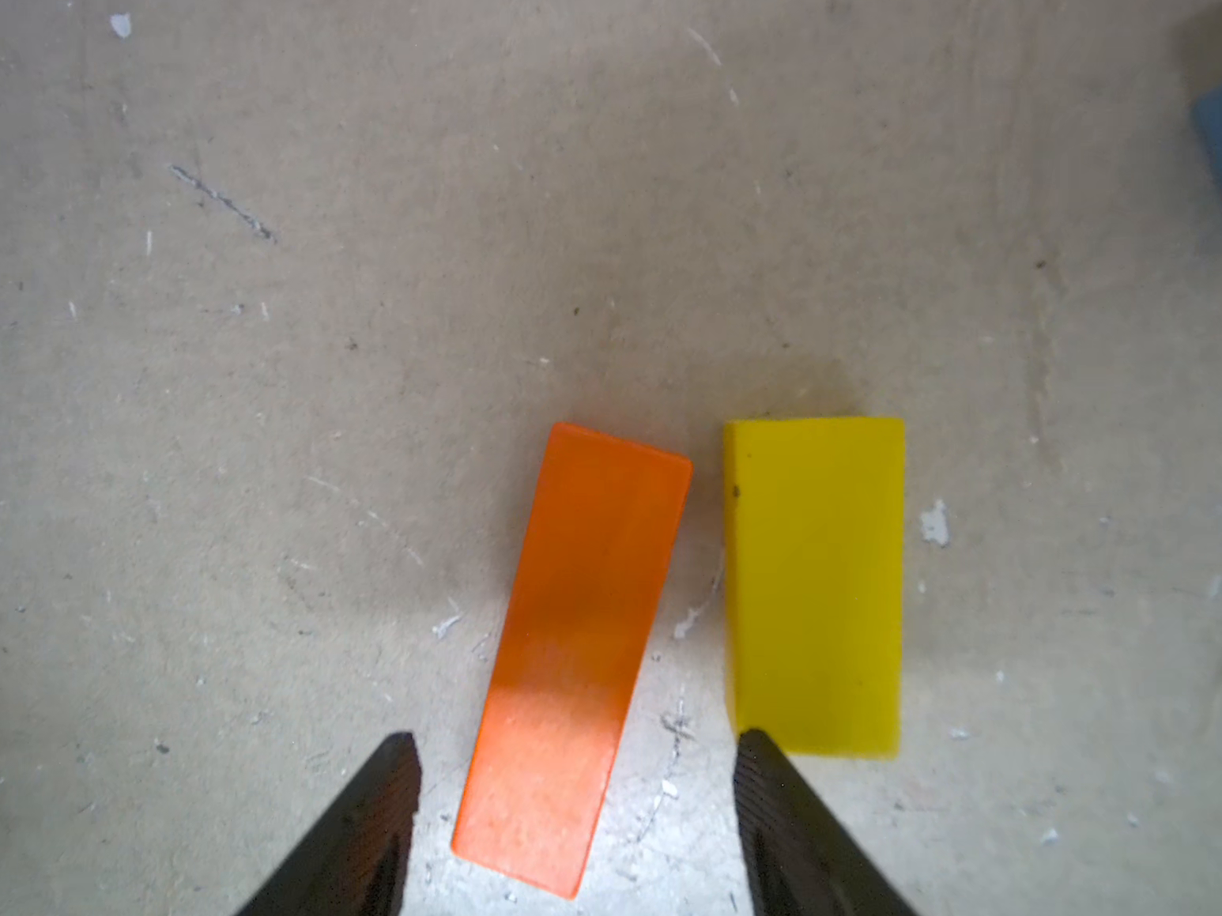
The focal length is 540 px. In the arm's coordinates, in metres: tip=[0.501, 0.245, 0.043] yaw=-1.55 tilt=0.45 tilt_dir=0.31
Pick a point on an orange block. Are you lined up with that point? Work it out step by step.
Orange block: pixel (609, 502)
Going straight down, the gripper lands at: (582, 722)
Error right in the picture ≈ 0.005 m
Error up in the picture ≈ 0.043 m
Picture right, in the arm's axes = (cos(yaw), sin(yaw)) = (cos(-1.55), sin(-1.55)) = (0.021, -1.000)
Picture up, in the arm's axes = (-sin(yaw), cos(yaw)) = (1.000, 0.021)
Move = error right × picture right + error up × picture up = 0.005 × (0.021, -1.000) + 0.043 × (1.000, 0.021) = (0.043, -0.004) m
New position = tip + move = (0.501, 0.245) + (0.043, -0.004) = (0.544, 0.241) m
Length of the move = √(0.043² + (-0.004)²) = 0.043 m
Lined up (within 0.02 m)? 0.043 ≥ 0.02, so no
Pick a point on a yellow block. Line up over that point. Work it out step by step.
Yellow block: pixel (814, 475)
Going straight down, the gripper lands at: (582, 722)
Error right in the picture ≈ 0.043 m
Error up in the picture ≈ 0.048 m
Picture right, in the arm's axes = (cos(yaw), sin(yaw)) = (cos(-1.55), sin(-1.55)) = (0.021, -1.000)
Picture up, in the arm's axes = (-sin(yaw), cos(yaw)) = (1.000, 0.021)
Move = error right × picture right + error up × picture up = 0.043 × (0.021, -1.000) + 0.048 × (1.000, 0.021) = (0.049, -0.042) m
New position = tip + move = (0.501, 0.245) + (0.049, -0.042) = (0.550, 0.203) m
Length of the move = √(0.049² + (-0.042)²) = 0.065 m
Already lined up (within 0.02 m)? 0.065 ≥ 0.02, so no
